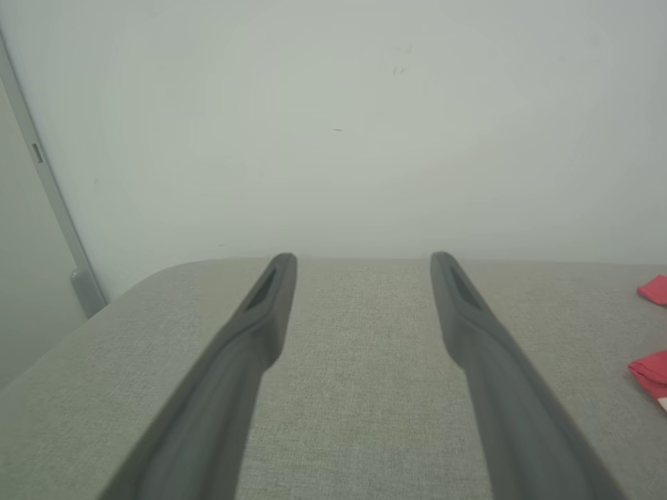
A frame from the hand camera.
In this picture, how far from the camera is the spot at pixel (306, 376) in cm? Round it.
30 centimeters
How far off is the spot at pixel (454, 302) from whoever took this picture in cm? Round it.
8 centimeters
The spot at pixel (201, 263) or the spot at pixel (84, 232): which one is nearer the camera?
the spot at pixel (201, 263)
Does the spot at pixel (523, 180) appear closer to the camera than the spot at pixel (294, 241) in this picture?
yes
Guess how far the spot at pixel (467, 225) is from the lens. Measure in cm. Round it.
63 centimeters
